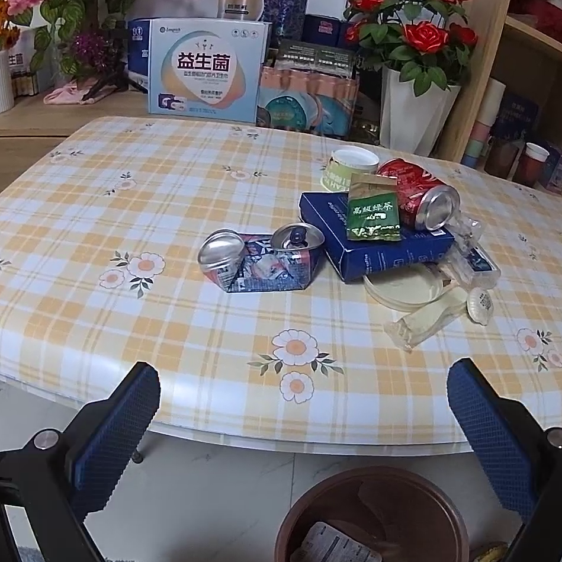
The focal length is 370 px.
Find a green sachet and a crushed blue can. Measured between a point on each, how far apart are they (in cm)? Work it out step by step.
Green sachet: at (373, 204), depth: about 37.7 cm
Crushed blue can: at (285, 259), depth: about 35.8 cm
Gap across the image: about 11.0 cm
Depth gap = 37.7 - 35.8 = 1.9 cm
Straight-line distance = sqrt(gap across the image^2 + depth gap^2) = sqrt(11.0^2 + 1.9^2) = 11.2 cm
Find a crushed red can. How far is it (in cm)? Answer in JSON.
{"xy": [426, 201], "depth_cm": 37.0}
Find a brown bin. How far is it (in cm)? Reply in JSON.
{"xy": [387, 508], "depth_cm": 49.6}
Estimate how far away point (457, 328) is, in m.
0.35
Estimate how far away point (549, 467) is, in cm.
5.6
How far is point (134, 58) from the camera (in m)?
0.86
